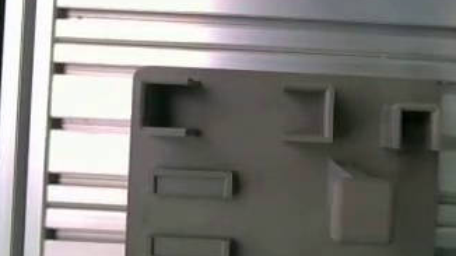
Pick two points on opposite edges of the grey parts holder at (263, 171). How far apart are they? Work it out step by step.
Actual size ≈ 21.8 cm
Edge pixels: (127, 213), (434, 225)
Size in the image = √((434 - 127)² + (225 - 213)²) = 307 px
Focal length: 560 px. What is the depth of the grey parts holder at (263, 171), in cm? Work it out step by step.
Distance = focal length × actual size / size in the image = 560 × 21.8 / 307 = 39.8 cm
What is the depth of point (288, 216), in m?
0.39
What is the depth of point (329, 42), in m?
0.40
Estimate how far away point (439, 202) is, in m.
0.40
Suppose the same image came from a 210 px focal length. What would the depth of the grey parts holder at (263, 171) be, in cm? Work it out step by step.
Distance = focal length × actual size / size in the image = 210 × 21.8 / 307 = 14.9 cm
